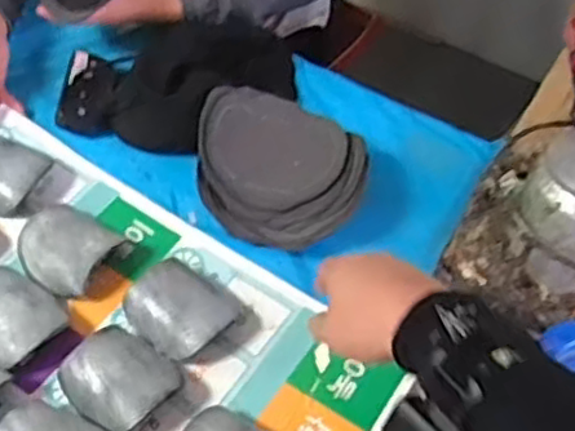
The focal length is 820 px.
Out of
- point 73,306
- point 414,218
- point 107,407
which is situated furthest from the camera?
point 414,218

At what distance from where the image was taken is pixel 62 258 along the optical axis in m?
0.755

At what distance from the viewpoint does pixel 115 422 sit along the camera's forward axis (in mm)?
673

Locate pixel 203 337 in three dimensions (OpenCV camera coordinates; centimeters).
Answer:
(-7.5, 11.0, 73.3)

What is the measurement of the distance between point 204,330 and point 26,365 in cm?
16.1

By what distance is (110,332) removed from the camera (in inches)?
28.16

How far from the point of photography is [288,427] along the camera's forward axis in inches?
28.00

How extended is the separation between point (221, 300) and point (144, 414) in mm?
140

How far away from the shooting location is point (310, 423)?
28.04 inches

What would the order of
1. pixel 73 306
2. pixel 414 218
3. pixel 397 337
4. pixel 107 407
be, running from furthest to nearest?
1. pixel 414 218
2. pixel 73 306
3. pixel 107 407
4. pixel 397 337

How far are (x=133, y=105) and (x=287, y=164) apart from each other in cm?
19.3

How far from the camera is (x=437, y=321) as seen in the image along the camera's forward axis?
0.474 m

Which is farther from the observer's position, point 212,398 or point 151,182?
point 151,182

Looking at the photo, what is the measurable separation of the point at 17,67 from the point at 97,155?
0.198 m

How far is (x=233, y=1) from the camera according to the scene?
100.9cm

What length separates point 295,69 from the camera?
3.213 ft

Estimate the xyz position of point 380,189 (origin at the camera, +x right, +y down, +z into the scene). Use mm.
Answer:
(98, -28, 864)

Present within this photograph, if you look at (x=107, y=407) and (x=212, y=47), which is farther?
(x=212, y=47)

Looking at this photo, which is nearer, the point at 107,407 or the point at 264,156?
the point at 107,407

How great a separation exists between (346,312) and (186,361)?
0.255 m

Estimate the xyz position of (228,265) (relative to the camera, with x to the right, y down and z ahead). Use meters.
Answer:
(-0.059, 0.049, 0.804)

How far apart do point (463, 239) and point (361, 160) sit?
0.415ft

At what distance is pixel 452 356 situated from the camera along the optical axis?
45.6 centimetres
